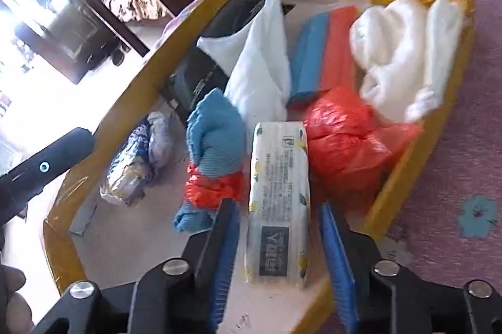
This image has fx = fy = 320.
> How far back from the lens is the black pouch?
Approximately 9.2 inches.
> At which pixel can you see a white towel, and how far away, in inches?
(400, 58), 6.2 inches
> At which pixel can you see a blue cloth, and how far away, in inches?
(213, 138), 6.7 inches
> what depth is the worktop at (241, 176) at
Worktop not found.
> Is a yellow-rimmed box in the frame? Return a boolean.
True
